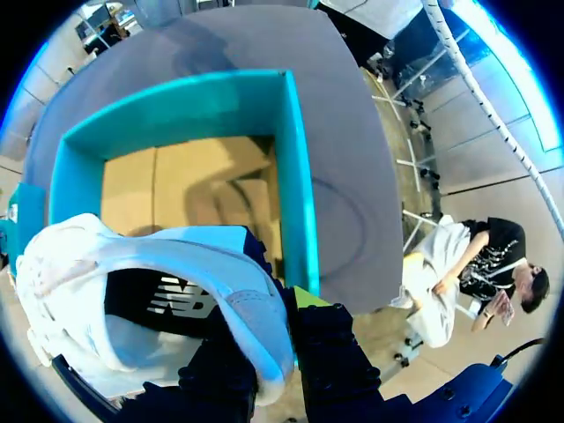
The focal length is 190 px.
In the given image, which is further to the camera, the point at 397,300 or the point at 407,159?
the point at 407,159

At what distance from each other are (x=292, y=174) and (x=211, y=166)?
158mm

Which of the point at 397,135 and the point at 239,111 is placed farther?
the point at 397,135

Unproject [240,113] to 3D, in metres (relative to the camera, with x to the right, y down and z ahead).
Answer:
(-0.054, -0.139, 0.222)

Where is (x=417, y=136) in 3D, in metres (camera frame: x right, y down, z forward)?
(1.283, -0.749, 1.279)

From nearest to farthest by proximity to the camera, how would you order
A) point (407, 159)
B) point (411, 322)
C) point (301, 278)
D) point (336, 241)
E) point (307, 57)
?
point (301, 278)
point (336, 241)
point (307, 57)
point (411, 322)
point (407, 159)

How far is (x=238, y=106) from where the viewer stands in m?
0.205

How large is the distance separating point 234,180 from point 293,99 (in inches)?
6.28

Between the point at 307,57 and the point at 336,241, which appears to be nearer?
the point at 336,241

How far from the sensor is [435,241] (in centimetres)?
64.3

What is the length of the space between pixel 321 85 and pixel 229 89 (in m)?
0.241

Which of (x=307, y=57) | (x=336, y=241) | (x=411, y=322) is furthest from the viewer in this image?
(x=411, y=322)

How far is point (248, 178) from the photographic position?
281mm

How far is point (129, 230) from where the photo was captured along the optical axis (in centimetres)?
24.9

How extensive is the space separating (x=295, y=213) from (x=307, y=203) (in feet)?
0.108

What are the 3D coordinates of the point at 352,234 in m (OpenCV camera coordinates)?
(0.123, 0.032, 0.303)

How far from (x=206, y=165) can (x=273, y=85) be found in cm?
16.4

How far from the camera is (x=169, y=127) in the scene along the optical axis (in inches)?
8.64

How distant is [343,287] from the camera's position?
0.294m

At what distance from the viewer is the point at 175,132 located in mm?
237

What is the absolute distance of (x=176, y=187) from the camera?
10.49 inches

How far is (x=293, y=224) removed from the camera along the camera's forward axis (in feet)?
0.635

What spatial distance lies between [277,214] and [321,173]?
0.337ft
